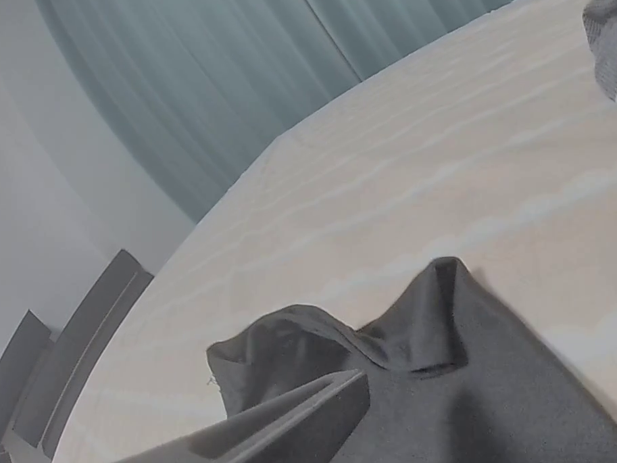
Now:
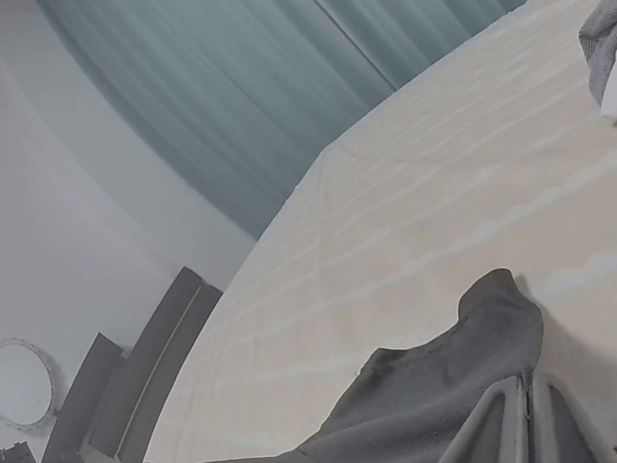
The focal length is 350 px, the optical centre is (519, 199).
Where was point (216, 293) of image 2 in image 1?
[148, 281]
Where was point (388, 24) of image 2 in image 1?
[364, 13]
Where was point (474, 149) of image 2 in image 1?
[437, 141]
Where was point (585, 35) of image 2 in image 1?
[591, 15]
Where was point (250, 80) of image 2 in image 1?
[213, 56]
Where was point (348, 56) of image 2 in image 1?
[318, 42]
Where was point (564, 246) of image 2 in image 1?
[563, 286]
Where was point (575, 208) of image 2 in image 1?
[579, 227]
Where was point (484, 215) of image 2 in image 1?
[439, 226]
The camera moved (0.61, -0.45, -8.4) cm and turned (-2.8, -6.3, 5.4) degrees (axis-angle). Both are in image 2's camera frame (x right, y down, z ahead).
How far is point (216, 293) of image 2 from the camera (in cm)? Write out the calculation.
In image 1: (148, 281)
Lens distortion: too large to triangulate
Depth by eye: about 174.7 cm
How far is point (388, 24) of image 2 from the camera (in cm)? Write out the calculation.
In image 1: (364, 13)
Lens distortion: too large to triangulate
Depth by eye: about 134.0 cm
